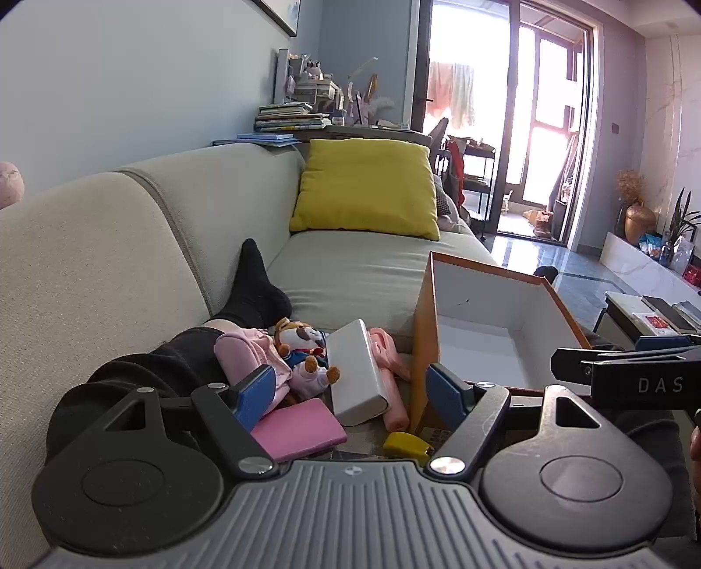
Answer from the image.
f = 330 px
Operator: Find a flat pink case. Give the pixel, then the depth in cm. Answer in JSON.
Robot: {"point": [298, 431], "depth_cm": 30.6}
Operator: How far are the spot at pixel [114, 309] and the spot at pixel [319, 86] from each other? Use cm. Answer in JSON.
Robot: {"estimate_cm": 155.2}
Operator: Where in the image can you see a pink tube? Answer in JSON.
Robot: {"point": [390, 377]}
Operator: Where in the image do you see a beige sofa, and how far from the camera (in cm)? Answer in JSON.
Robot: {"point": [110, 263], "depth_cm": 30.7}
Operator: farther from camera: the spot at pixel [356, 40] than the spot at pixel [496, 117]? Answer in JSON.
Robot: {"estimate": false}
Operator: Give a pixel on a yellow cushion, and its distance along the optical axis in cm. Answer in JSON.
Robot: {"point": [366, 186], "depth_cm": 96.9}
